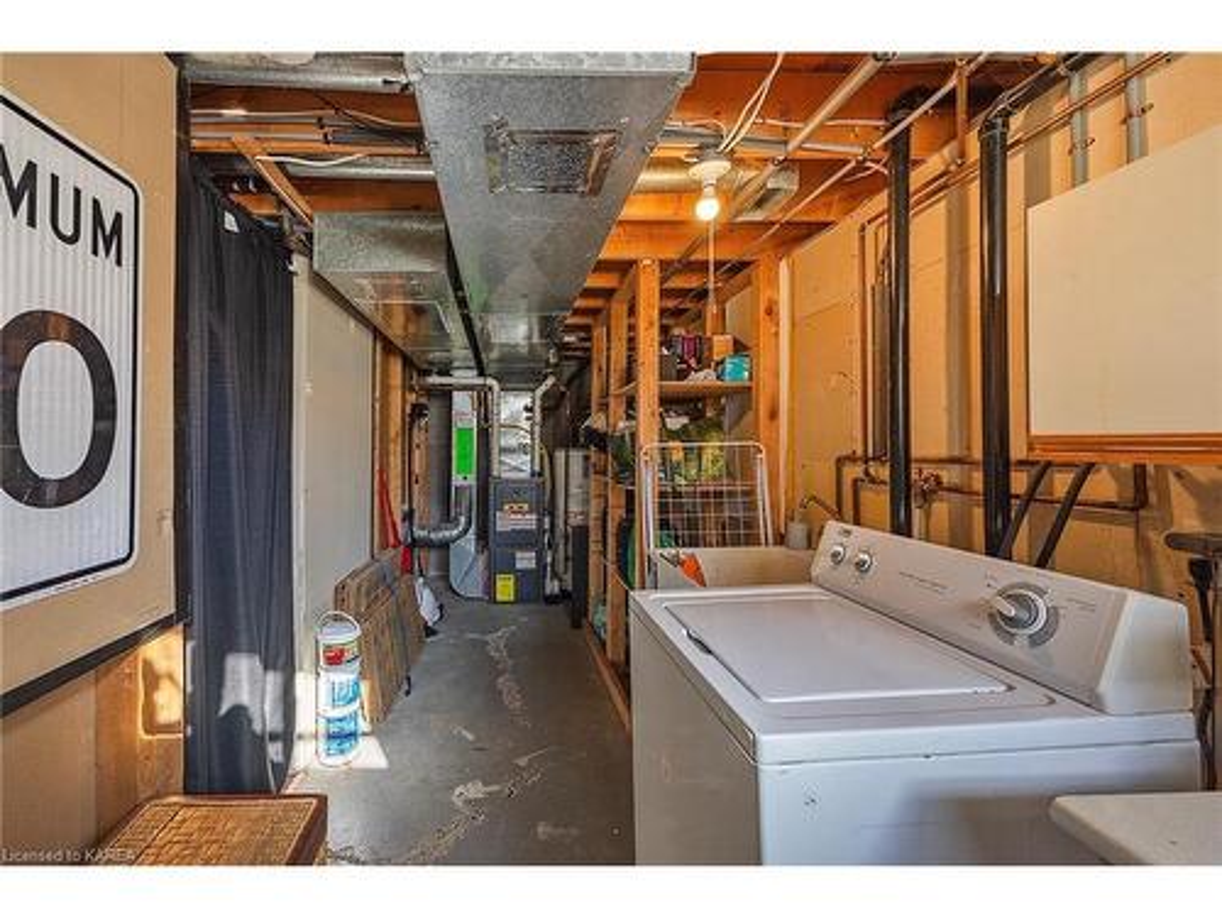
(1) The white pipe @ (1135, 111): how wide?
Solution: approximately 0.04 m
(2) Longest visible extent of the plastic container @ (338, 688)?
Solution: approximately 0.57 m
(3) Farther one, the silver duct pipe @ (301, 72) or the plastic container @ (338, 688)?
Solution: the plastic container
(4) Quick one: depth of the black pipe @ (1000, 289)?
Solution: approximately 1.53 m
